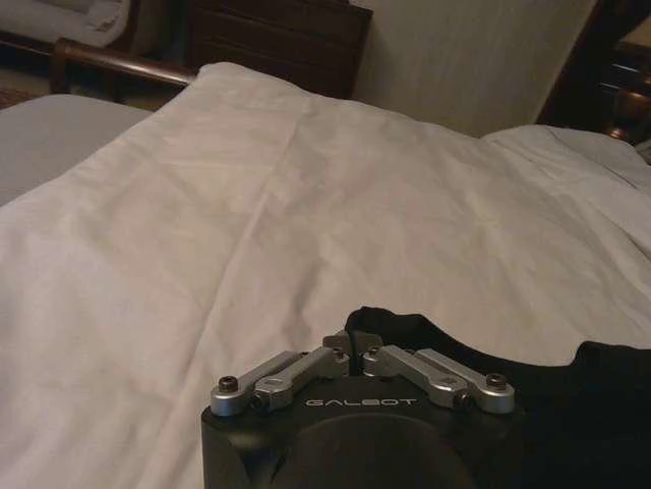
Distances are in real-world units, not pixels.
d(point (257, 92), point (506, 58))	2.70 m
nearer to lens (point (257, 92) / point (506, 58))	Point (257, 92)
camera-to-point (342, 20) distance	2.49 m
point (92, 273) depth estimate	0.39 m
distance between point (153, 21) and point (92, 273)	2.68 m
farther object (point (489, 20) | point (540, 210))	Point (489, 20)
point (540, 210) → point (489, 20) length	2.75 m
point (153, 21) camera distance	2.48 m
